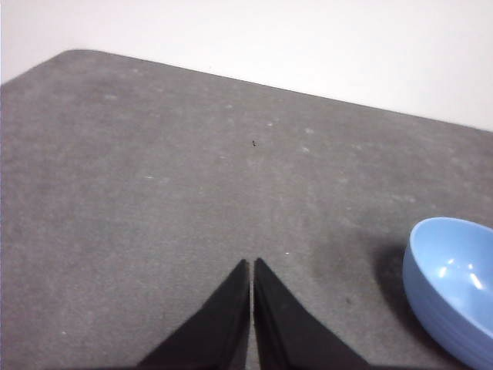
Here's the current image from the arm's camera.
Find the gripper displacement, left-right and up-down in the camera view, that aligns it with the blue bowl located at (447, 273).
17.1 cm to the right / 11.0 cm down.
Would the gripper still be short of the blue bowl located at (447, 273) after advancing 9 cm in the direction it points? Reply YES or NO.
YES.
